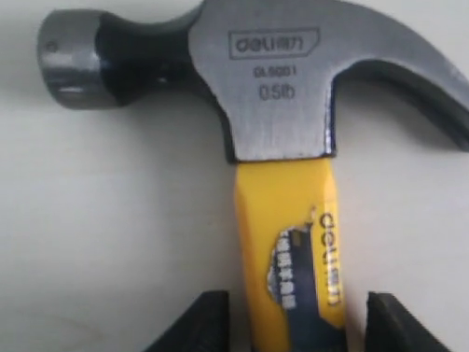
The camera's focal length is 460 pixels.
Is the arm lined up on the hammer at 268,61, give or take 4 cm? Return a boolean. False
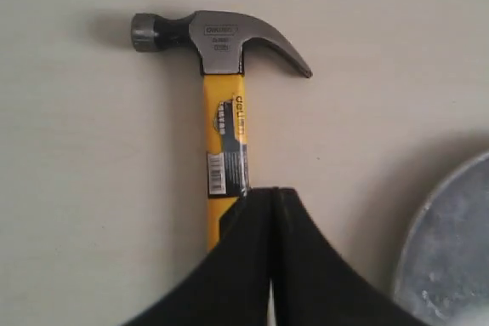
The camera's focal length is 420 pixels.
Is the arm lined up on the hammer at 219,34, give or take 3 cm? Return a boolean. False
